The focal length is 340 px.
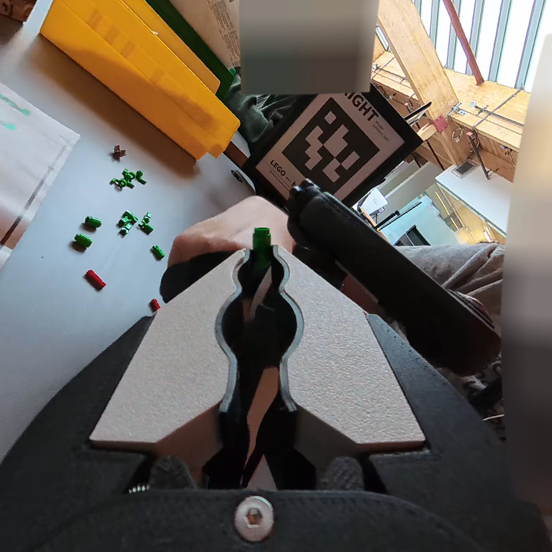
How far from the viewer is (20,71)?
1.125 ft

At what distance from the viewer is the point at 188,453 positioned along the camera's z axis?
0.221ft

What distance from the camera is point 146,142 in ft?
1.587

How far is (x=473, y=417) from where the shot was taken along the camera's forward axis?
2.71 inches

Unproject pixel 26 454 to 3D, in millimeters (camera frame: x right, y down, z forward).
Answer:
(-46, 33, 61)

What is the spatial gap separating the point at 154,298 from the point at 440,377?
0.818 ft

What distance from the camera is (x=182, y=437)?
65 mm

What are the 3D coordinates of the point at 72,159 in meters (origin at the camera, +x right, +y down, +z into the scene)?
(-0.191, -0.109, 0.318)

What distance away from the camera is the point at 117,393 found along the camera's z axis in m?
0.072

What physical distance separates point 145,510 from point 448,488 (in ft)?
0.161

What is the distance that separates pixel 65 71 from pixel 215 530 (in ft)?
1.768

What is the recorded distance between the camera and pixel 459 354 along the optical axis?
0.460ft

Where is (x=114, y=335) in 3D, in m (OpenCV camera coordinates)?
(-0.109, 0.040, 0.228)

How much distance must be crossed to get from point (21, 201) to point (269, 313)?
0.197 meters

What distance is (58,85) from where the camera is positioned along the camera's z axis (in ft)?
1.265

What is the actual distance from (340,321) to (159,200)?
14.21 inches

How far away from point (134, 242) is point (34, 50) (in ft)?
0.946

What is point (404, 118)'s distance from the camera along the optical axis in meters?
0.702
